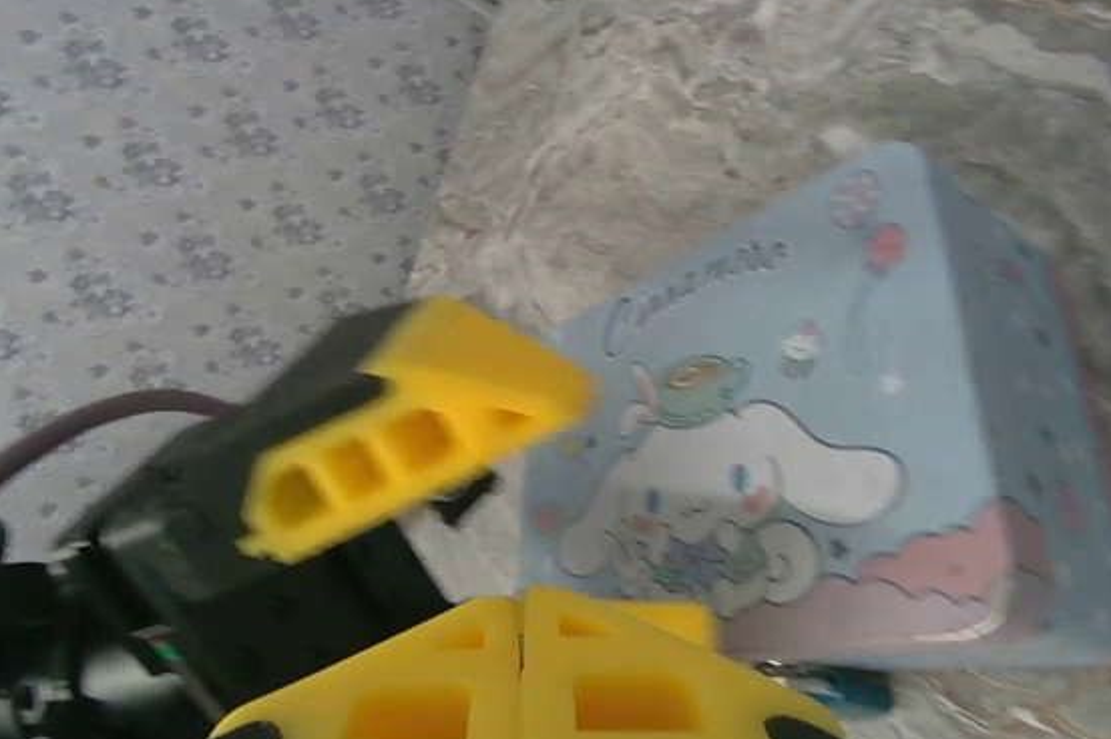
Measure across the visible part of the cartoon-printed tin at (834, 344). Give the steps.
Real span ≈ 13.1 cm
Endpoints: (834, 171), (834, 661)
Span in the image = 661 − 171 = 490 px
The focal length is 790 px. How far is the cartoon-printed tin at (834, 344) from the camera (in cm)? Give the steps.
Distance from the camera = focal length × real span / span in the image = 790 × 13.1 / 490 = 21.1 cm
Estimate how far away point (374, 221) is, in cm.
74.9
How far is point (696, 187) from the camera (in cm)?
39.9
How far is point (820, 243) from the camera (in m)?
0.220
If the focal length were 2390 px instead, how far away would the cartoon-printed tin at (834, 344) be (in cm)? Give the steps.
Distance from the camera = focal length × real span / span in the image = 2390 × 13.1 / 490 = 63.9 cm
